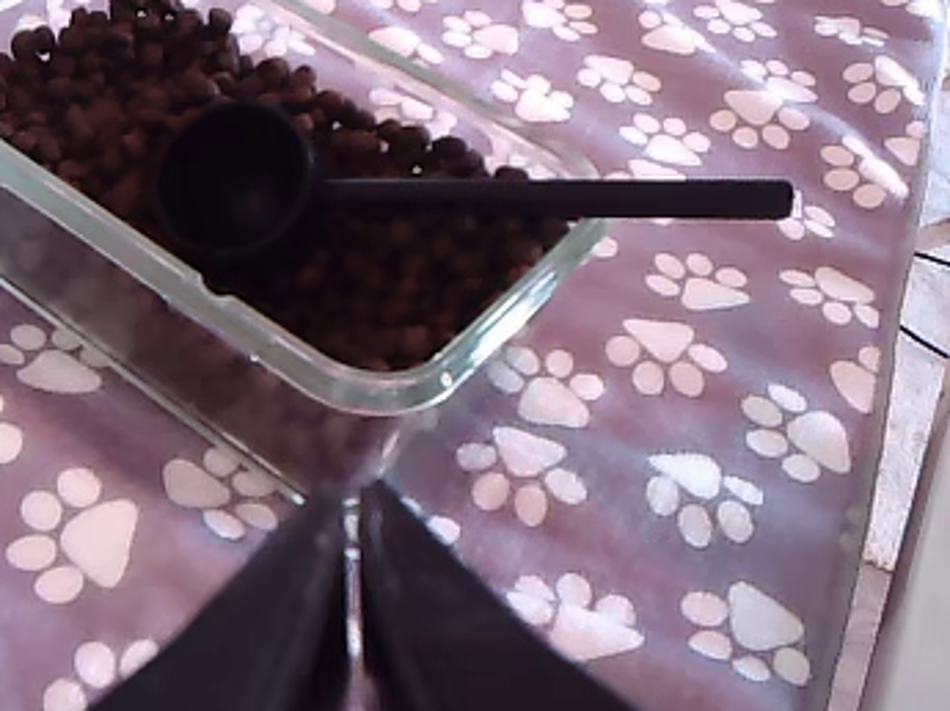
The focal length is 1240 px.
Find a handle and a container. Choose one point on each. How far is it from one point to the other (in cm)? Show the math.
Handle: at (574, 199), depth ≈ 32.3 cm
Container: at (323, 420), depth ≈ 29.1 cm
Gap in the image plane ≈ 8.4 cm
Depth gap = 32.3 − 29.1 = 3.2 cm
Distance = √(gap in the image plane² + depth gap²) = √(8.4² + 3.2²) = 9.0 cm
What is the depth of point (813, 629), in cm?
31.3
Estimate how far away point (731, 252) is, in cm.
42.1
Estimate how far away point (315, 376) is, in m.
0.273
